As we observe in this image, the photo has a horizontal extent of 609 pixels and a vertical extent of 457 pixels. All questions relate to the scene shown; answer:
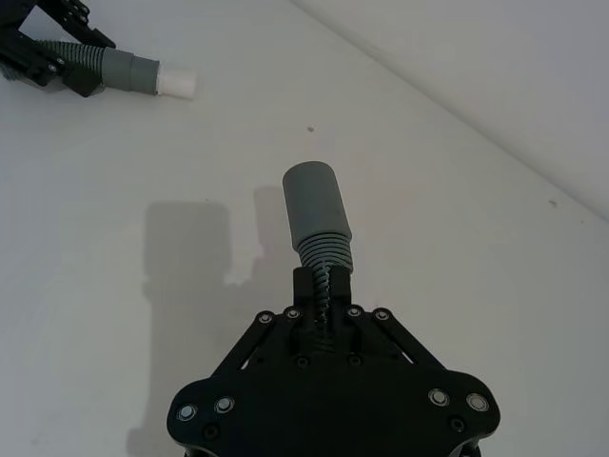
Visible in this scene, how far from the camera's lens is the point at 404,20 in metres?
0.396

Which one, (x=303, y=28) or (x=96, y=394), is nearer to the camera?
(x=96, y=394)

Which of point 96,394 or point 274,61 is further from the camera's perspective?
point 274,61

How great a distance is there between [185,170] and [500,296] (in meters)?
0.278

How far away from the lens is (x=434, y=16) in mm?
379

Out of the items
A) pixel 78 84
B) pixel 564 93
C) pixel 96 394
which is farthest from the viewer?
pixel 564 93

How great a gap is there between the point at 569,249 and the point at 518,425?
7.43 inches

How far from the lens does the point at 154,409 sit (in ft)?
0.685

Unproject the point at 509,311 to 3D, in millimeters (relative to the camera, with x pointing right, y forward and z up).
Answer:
(169, 309, -69)

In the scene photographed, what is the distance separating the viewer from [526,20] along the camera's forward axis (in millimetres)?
338

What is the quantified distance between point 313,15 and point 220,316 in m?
0.374

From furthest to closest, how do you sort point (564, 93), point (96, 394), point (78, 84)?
point (564, 93)
point (78, 84)
point (96, 394)

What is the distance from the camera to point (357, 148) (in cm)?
34.6

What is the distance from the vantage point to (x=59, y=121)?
27.4cm

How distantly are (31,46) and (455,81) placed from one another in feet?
1.268

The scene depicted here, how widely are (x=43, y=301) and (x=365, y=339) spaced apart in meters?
0.194

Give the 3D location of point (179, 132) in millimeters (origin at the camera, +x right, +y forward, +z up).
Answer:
(-102, 299, 77)

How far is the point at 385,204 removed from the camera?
32.4cm

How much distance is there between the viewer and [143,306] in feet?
0.775

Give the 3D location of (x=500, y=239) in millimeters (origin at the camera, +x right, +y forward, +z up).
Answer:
(180, 344, -10)

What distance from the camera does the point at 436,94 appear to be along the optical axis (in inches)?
16.76

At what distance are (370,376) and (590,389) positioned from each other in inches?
11.37

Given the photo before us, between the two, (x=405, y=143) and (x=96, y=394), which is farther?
(x=405, y=143)
